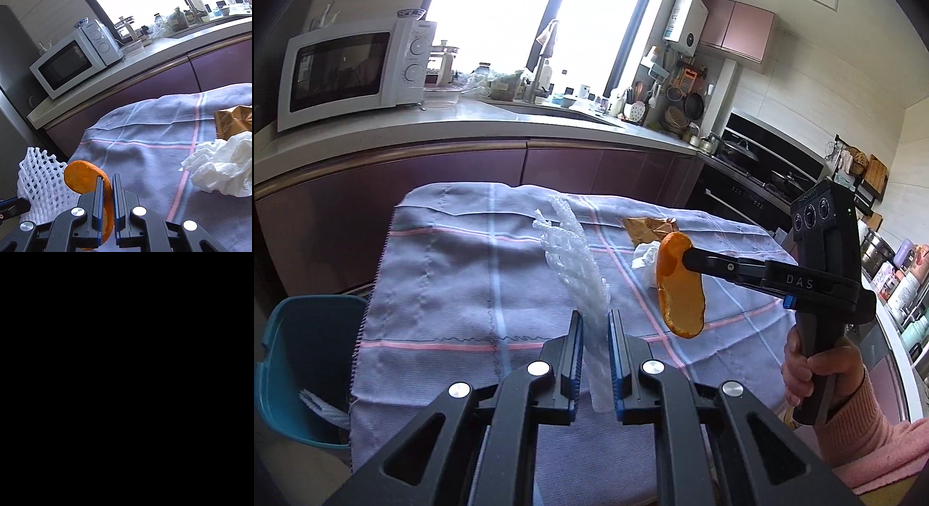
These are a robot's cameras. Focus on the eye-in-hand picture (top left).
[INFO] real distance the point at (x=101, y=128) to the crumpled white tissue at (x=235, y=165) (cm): 34
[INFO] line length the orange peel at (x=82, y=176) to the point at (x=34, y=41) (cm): 130
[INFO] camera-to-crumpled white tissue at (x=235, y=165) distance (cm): 13
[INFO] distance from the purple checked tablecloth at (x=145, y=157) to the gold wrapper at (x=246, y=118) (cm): 17
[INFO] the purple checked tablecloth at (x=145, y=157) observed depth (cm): 26
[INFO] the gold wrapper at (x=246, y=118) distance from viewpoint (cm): 19
